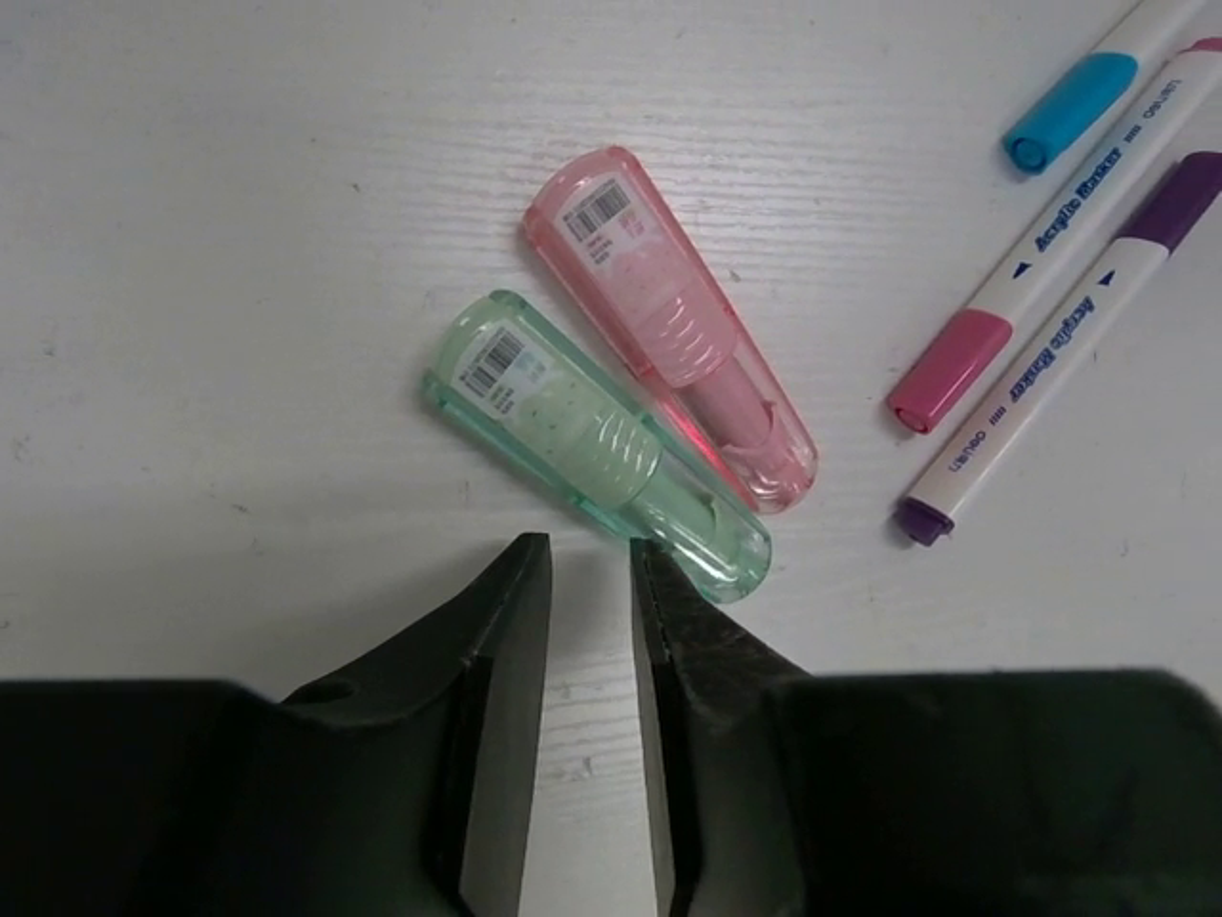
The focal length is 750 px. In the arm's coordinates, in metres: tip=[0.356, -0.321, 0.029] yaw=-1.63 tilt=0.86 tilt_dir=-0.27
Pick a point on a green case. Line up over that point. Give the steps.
Green case: pixel (592, 446)
Where the gripper would land: (573, 539)
Error right in the picture ~ 0.003 m
Error up in the picture ~ 0.021 m
Picture right, in the arm's axes = (cos(yaw), sin(yaw)) = (cos(-1.63), sin(-1.63)) = (-0.059, -0.998)
Picture up, in the arm's axes = (-sin(yaw), cos(yaw)) = (0.998, -0.059)
Move = error right * picture right + error up * picture up = 0.003 * (-0.059, -0.998) + 0.021 * (0.998, -0.059) = (0.021, -0.004) m
Goal = tip + move = (0.356, -0.321) + (0.021, -0.004) = (0.377, -0.325) m
Distance to move = sqrt(0.021**2 + (-0.004)**2) = 0.021 m
Lined up to begin with (within 0.02 m)? 0.021 >= 0.02, so no
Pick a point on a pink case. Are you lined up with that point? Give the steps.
Pink case: pixel (669, 325)
Where the gripper would land: (573, 539)
Error right in the picture ~ 0.017 m
Error up in the picture ~ 0.045 m
Picture right, in the arm's axes = (cos(yaw), sin(yaw)) = (cos(-1.63), sin(-1.63)) = (-0.059, -0.998)
Picture up, in the arm's axes = (-sin(yaw), cos(yaw)) = (0.998, -0.059)
Move = error right * picture right + error up * picture up = 0.017 * (-0.059, -0.998) + 0.045 * (0.998, -0.059) = (0.044, -0.020) m
Goal = tip + move = (0.356, -0.321) + (0.044, -0.020) = (0.400, -0.341) m
Distance to move = sqrt(0.044**2 + (-0.020)**2) = 0.048 m
Lined up (within 0.02 m)? 0.048 >= 0.02, so no
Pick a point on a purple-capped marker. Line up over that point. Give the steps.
Purple-capped marker: pixel (1060, 363)
Where the gripper would land: (573, 539)
Error right in the picture ~ 0.116 m
Error up in the picture ~ 0.039 m
Picture right, in the arm's axes = (cos(yaw), sin(yaw)) = (cos(-1.63), sin(-1.63)) = (-0.059, -0.998)
Picture up, in the arm's axes = (-sin(yaw), cos(yaw)) = (0.998, -0.059)
Move = error right * picture right + error up * picture up = 0.116 * (-0.059, -0.998) + 0.039 * (0.998, -0.059) = (0.032, -0.118) m
Goal = tip + move = (0.356, -0.321) + (0.032, -0.118) = (0.388, -0.439) m
Distance to move = sqrt(0.032**2 + (-0.118)**2) = 0.122 m
Lined up to begin with (within 0.02 m)? 0.122 >= 0.02, so no
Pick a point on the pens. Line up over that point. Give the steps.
Pens: pixel (1081, 201)
Where the gripper would land: (573, 539)
Error right in the picture ~ 0.121 m
Error up in the picture ~ 0.077 m
Picture right, in the arm's axes = (cos(yaw), sin(yaw)) = (cos(-1.63), sin(-1.63)) = (-0.059, -0.998)
Picture up, in the arm's axes = (-sin(yaw), cos(yaw)) = (0.998, -0.059)
Move = error right * picture right + error up * picture up = 0.121 * (-0.059, -0.998) + 0.077 * (0.998, -0.059) = (0.070, -0.125) m
Goal = tip + move = (0.356, -0.321) + (0.070, -0.125) = (0.426, -0.446) m
Distance to move = sqrt(0.070**2 + (-0.125)**2) = 0.143 m
Lined up to begin with (within 0.02 m)? 0.143 >= 0.02, so no
